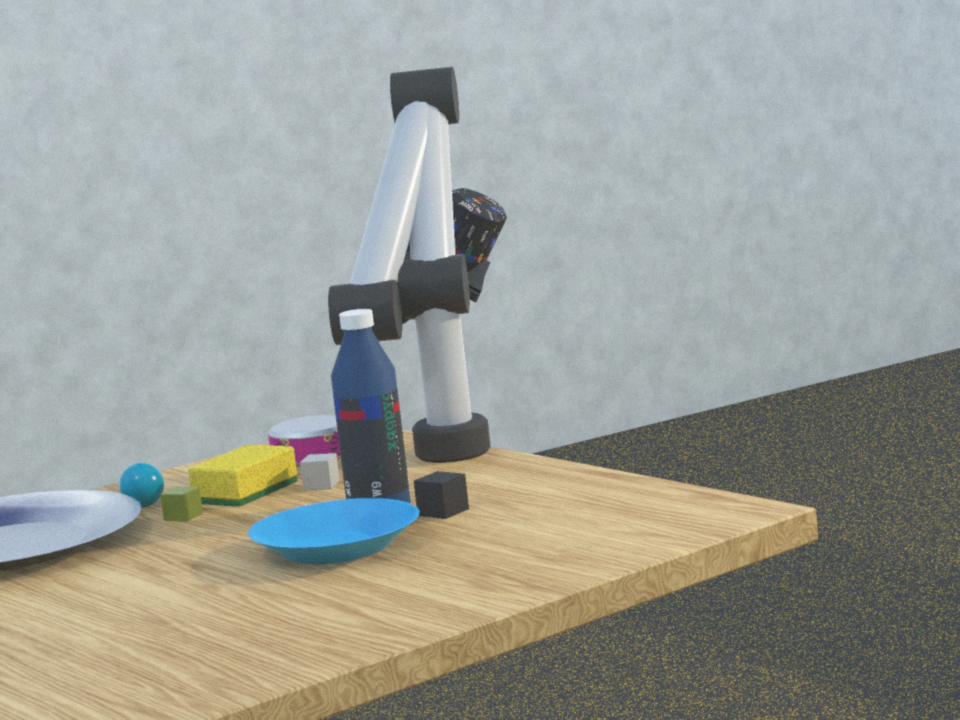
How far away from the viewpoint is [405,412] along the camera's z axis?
17.246 feet

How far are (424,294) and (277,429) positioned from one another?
22.8cm

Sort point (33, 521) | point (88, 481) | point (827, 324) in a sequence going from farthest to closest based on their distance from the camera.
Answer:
point (827, 324), point (88, 481), point (33, 521)

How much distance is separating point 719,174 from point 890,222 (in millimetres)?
574

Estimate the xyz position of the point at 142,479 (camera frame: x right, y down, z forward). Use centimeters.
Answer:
(-32.6, 11.5, 217.0)

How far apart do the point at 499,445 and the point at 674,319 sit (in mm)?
577

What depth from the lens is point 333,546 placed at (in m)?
1.89

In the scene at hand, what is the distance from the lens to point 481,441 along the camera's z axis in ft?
7.36

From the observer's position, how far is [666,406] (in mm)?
5630

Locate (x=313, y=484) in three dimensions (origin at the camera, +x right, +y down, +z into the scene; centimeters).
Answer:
(-16.2, 12.1, 218.5)

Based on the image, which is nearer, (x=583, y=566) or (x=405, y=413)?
(x=583, y=566)

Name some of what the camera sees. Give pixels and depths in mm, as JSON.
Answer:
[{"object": "sponge", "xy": [244, 474], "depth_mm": 2156}, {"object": "bottle", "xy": [368, 414], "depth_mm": 2055}]

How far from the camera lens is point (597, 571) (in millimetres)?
1817

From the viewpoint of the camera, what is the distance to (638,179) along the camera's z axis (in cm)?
551.0

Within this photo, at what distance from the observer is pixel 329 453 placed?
2.29m

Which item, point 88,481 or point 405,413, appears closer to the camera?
point 88,481

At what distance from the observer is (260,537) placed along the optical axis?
196.2cm

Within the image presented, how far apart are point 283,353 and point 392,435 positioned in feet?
9.96
